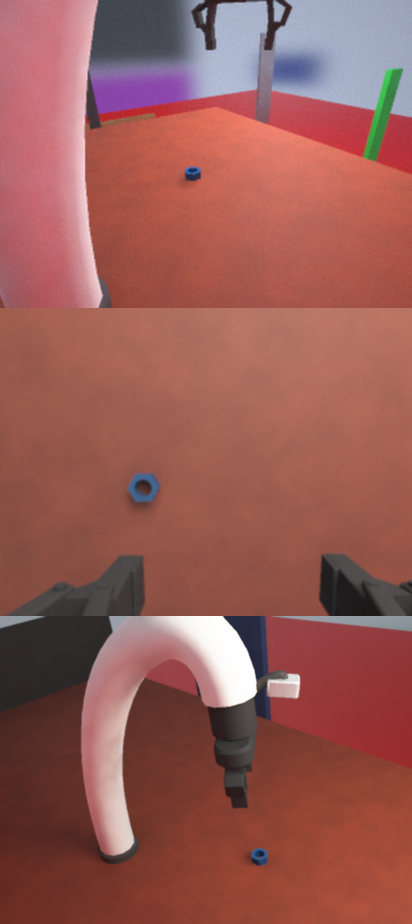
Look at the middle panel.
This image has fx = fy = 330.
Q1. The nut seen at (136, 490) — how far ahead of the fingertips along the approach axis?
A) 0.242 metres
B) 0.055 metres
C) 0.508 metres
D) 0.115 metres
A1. A) 0.242 metres

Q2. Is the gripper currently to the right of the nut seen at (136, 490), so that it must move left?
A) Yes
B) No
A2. A) Yes

